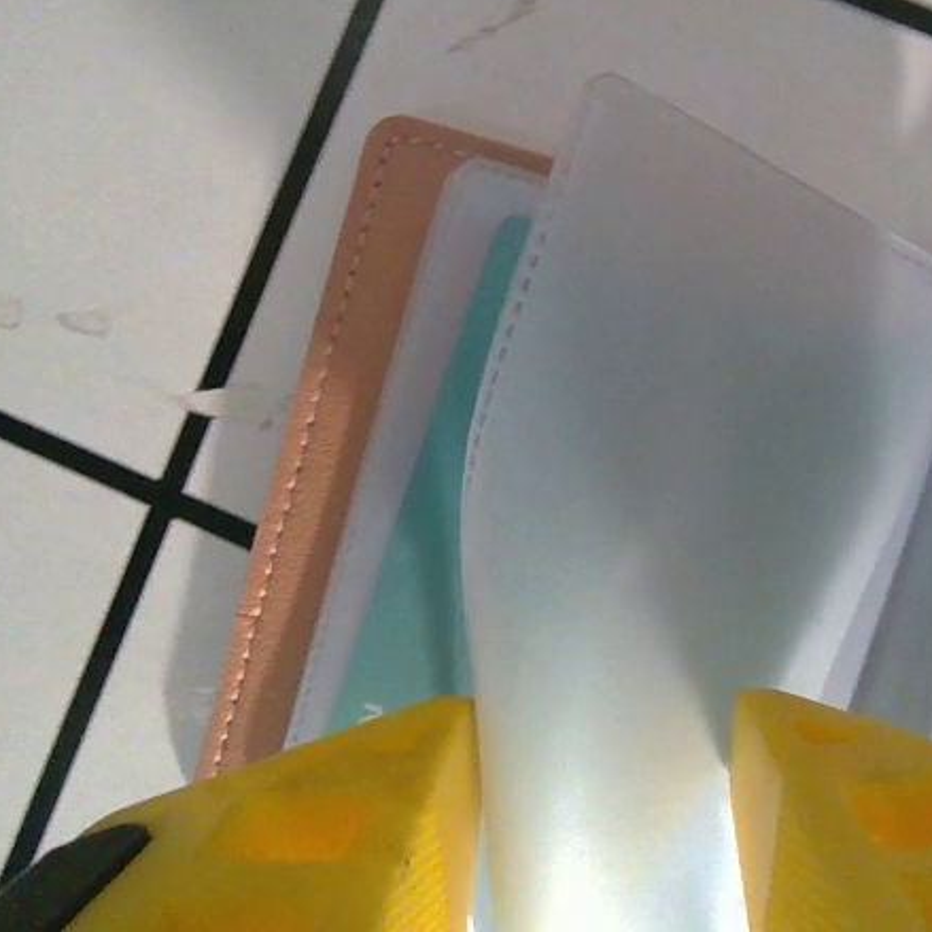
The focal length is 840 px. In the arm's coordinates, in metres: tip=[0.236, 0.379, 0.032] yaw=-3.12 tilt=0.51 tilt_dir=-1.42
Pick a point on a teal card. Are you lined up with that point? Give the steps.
Teal card: at (412, 601)
Where the gripper would land: (609, 712)
Offset right in the image ≈ -0.027 m
Offset up in the image ≈ 0.013 m
Image right, in the arm's axes = (cos(yaw), sin(yaw)) = (cos(-3.12), sin(-3.12)) = (-1.000, -0.022)
Image up, in the arm's axes = (-sin(yaw), cos(yaw)) = (0.022, -1.000)
Move = offset right * image right + offset up * image up = -0.027 * (-1.000, -0.022) + 0.013 * (0.022, -1.000) = (0.027, -0.012) m
Goal = tip + move = (0.236, 0.379) + (0.027, -0.012) = (0.263, 0.367) m
Length of the move = sqrt(0.027^2 + (-0.012)^2) = 0.030 m
Lined up (within 0.02 m)? 0.030 >= 0.02, so no
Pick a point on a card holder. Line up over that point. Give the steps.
Card holder: at (315, 489)
Where the gripper would land: (609, 712)
Offset right in the image ≈ -0.040 m
Offset up in the image ≈ 0.028 m
Image right, in the arm's axes = (cos(yaw), sin(yaw)) = (cos(-3.12), sin(-3.12)) = (-1.000, -0.022)
Image up, in the arm's axes = (-sin(yaw), cos(yaw)) = (0.022, -1.000)
Move = offset right * image right + offset up * image up = -0.040 * (-1.000, -0.022) + 0.028 * (0.022, -1.000) = (0.041, -0.027) m
Goal = tip + move = (0.236, 0.379) + (0.041, -0.027) = (0.277, 0.352) m
Length of the move = sqrt(0.041^2 + (-0.027)^2) = 0.049 m
Lined up already (within 0.02 m)? 0.049 >= 0.02, so no
